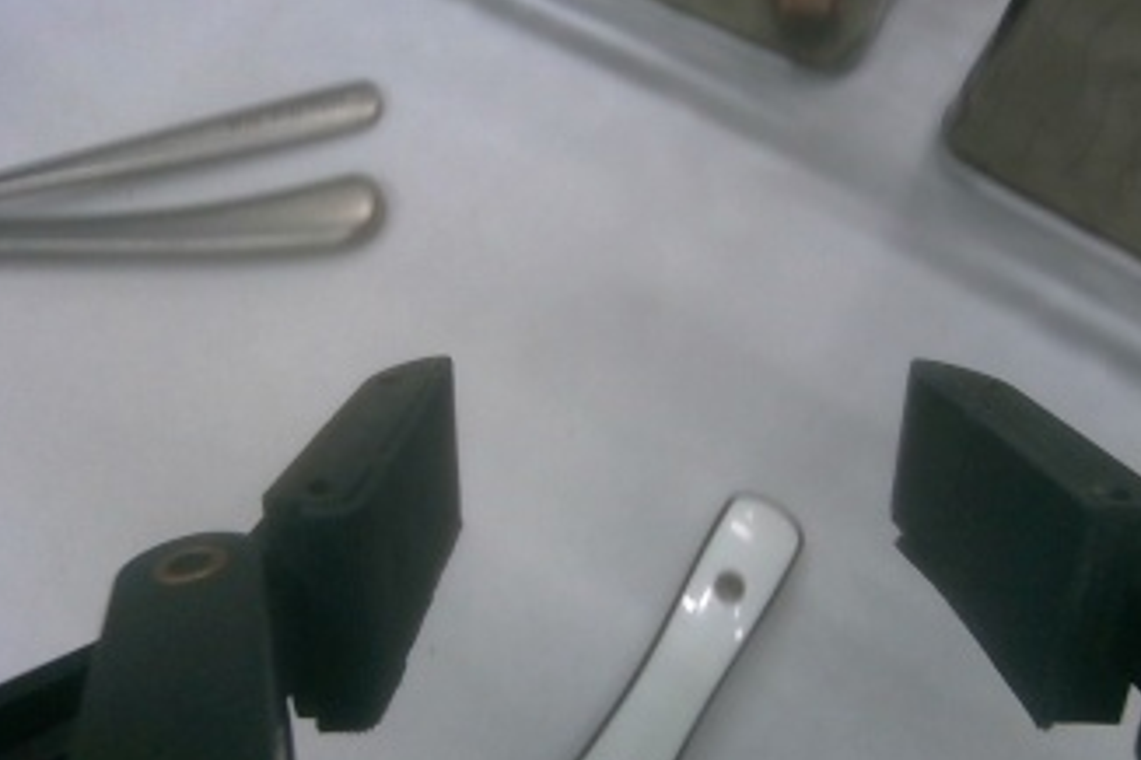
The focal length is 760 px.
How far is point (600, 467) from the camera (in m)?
0.165
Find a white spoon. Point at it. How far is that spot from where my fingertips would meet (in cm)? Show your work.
Where the fingertips would meet: at (668, 402), depth ≈ 11.2 cm
White spoon: at (687, 639), depth ≈ 15.3 cm
Forward = object depth − fingertip depth = 15.3 − 11.2 = 4.1 cm
Right of the fingertips ≈ 0.7 cm
Down from the fingertips ≈ 5.0 cm
Distance = √(forward² + right² + down²) = √(4.1² + 0.7² + 5.0²) = 6.5 cm
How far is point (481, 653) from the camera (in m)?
0.158
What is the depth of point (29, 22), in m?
0.213
